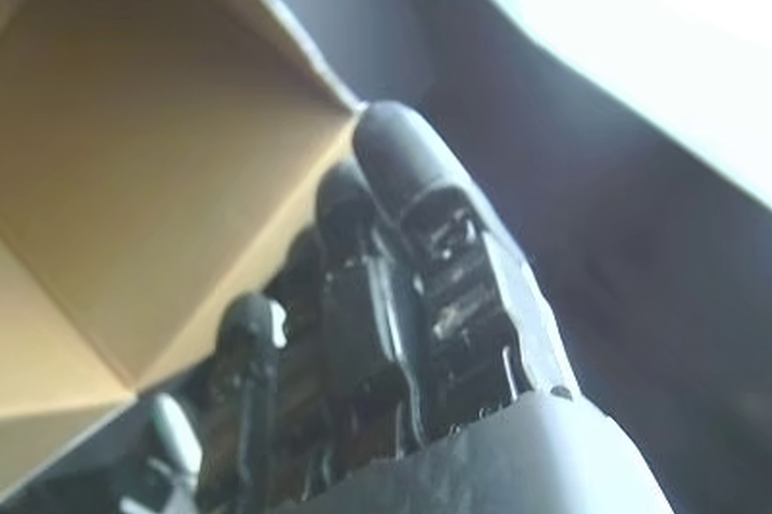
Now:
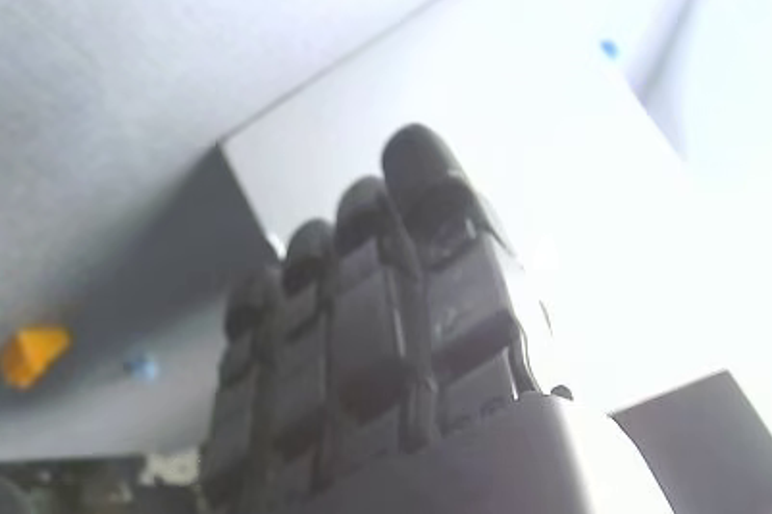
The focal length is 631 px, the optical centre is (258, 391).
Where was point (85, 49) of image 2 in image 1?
out of view
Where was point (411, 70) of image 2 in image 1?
out of view
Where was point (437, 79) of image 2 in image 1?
out of view
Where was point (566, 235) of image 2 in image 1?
out of view
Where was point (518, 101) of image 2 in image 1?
out of view
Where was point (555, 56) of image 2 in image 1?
out of view
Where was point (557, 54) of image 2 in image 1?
out of view
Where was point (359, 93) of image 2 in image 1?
out of view
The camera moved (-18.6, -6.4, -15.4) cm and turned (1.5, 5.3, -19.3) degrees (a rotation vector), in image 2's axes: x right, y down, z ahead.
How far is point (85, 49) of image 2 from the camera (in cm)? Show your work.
Same point in image 1: out of view, so can't triangulate
Estimated depth ~ 20.2 cm
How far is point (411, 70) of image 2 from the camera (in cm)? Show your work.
Same point in image 1: out of view, so can't triangulate
Estimated depth ~ 25.1 cm
